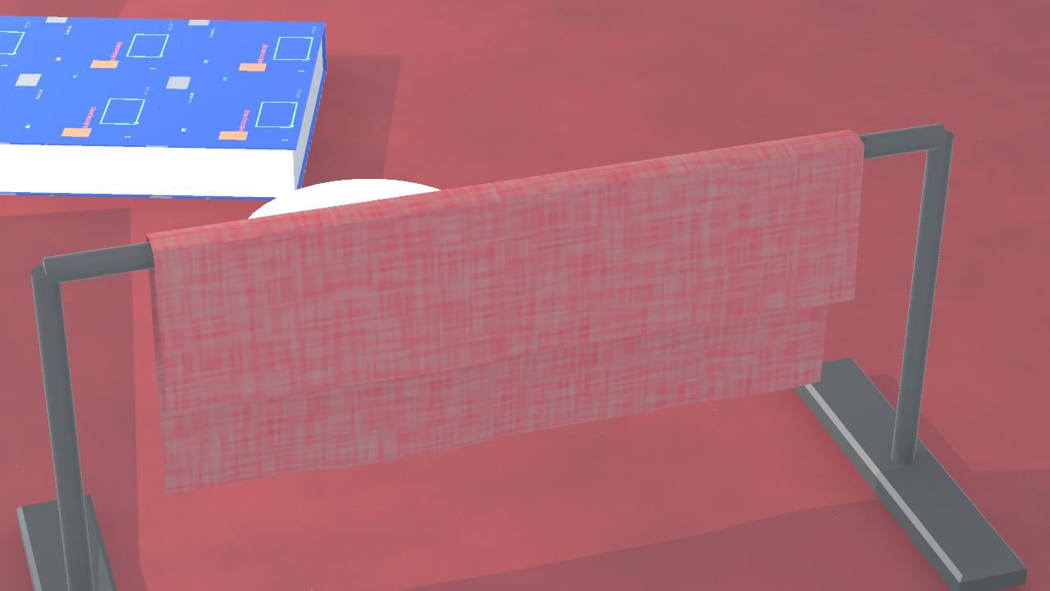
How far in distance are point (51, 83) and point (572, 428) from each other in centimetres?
38.8

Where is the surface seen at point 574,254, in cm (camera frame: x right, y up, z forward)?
(1.8, 1.5, 83.9)

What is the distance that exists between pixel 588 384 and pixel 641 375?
0.073 ft

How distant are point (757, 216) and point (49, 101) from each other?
480mm

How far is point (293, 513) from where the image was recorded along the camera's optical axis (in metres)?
0.939

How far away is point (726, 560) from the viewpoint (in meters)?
0.915

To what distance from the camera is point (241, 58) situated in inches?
48.76

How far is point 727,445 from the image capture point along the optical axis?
0.984 metres

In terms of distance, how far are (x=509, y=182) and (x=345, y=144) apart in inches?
15.86

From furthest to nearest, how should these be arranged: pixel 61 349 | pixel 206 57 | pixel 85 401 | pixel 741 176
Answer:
1. pixel 206 57
2. pixel 85 401
3. pixel 741 176
4. pixel 61 349

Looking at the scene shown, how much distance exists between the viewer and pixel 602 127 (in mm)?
1240

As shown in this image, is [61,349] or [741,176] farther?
[741,176]

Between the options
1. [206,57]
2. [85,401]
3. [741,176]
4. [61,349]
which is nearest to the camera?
[61,349]

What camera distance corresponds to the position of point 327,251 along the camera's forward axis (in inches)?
31.71

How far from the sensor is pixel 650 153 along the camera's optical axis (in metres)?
1.215

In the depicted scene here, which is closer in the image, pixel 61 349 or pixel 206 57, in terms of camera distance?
pixel 61 349

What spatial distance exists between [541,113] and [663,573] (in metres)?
0.408

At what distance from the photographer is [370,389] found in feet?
2.828

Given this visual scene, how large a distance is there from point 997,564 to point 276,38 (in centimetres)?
54.8

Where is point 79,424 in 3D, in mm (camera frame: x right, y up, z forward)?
(-194, -56, 992)

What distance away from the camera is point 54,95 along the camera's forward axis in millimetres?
1198

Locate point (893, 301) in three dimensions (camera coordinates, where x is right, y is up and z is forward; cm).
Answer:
(17.7, -0.3, 108.8)

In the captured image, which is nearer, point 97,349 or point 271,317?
point 271,317
